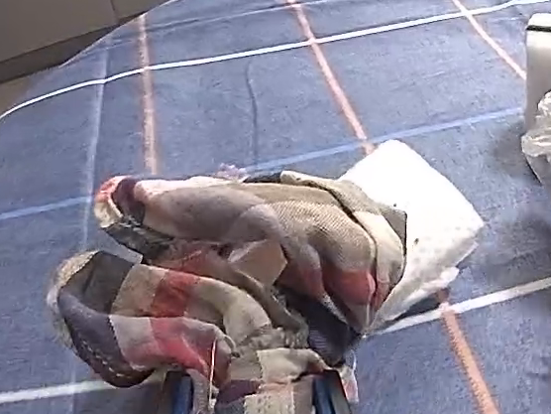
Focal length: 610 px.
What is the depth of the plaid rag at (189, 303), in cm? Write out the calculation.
True size ≈ 6.4 cm
Opposite edges: (80, 254), (345, 374)
Size in the image = √((345 - 80)² + (374 - 254)²) = 291 px
Depth = focal length · true size / size in the image = 610 · 6.4 / 291 = 13.4 cm
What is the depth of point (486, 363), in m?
0.172
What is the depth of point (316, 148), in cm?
25.7
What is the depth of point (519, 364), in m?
0.168
